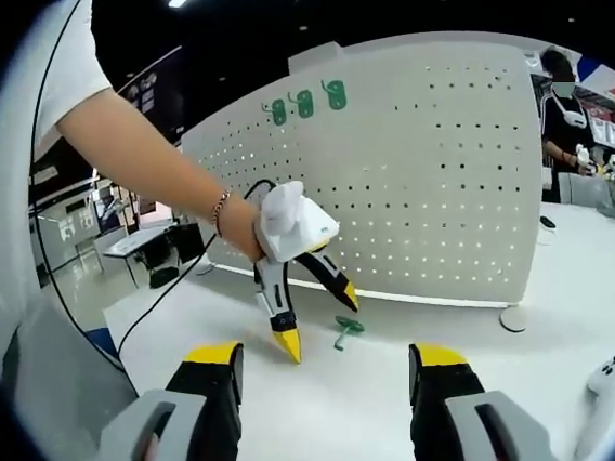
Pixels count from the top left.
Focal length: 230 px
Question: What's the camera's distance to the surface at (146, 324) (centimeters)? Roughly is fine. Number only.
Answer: 36

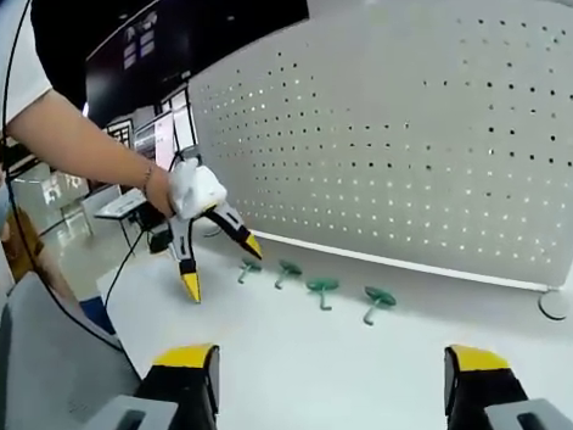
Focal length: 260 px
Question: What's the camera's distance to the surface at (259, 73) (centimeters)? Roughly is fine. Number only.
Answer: 38

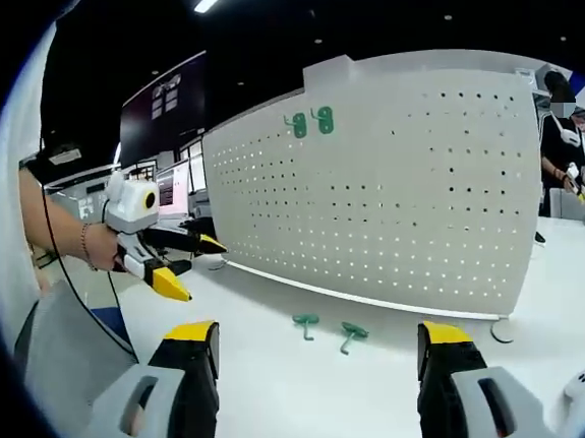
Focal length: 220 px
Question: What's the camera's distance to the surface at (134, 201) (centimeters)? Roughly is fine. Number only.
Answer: 22

